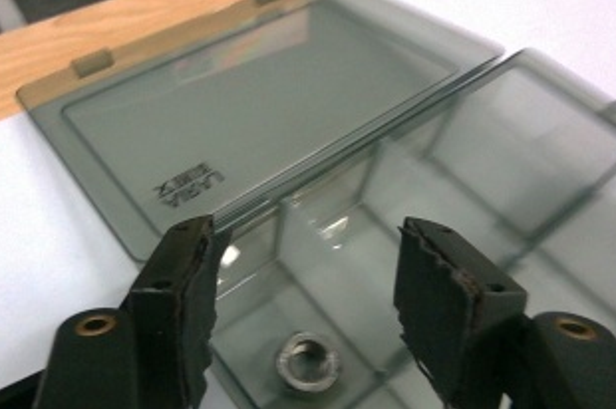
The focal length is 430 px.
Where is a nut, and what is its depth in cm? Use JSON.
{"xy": [307, 360], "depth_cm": 15.7}
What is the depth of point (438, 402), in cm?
15.4
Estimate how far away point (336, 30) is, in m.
0.25
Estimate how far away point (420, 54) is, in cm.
23.9
